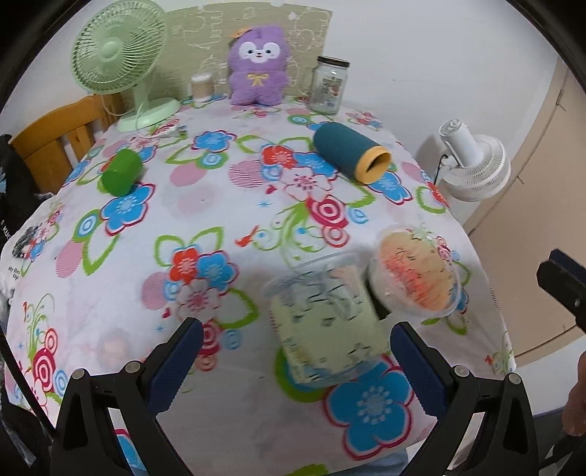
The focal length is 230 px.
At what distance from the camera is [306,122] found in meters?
0.404

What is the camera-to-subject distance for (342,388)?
0.155 metres

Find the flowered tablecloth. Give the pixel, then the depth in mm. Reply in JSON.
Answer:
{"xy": [220, 220], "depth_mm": 231}

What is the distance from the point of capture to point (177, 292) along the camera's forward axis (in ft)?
0.592

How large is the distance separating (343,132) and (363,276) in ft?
0.739

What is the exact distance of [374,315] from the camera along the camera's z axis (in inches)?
5.13

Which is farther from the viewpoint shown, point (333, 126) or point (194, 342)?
point (333, 126)

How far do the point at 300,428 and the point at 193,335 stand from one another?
112 mm

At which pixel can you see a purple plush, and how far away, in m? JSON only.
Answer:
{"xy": [258, 66], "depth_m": 0.359}

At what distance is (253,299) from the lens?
0.189m

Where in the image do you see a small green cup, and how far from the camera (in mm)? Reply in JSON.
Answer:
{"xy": [123, 172], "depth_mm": 209}

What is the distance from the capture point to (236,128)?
35.7 cm

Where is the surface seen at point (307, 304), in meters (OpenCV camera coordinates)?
(0.007, 0.028, 0.128)

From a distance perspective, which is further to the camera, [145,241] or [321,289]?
[145,241]

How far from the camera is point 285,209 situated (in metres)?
0.251

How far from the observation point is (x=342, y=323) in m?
0.122

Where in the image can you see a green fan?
(117, 59)

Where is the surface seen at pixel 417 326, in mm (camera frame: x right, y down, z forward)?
(121, 70, 191)

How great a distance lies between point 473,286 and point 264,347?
269 millimetres

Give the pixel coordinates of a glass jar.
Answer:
(330, 84)

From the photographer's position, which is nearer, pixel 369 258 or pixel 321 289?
pixel 321 289

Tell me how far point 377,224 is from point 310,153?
0.162 m
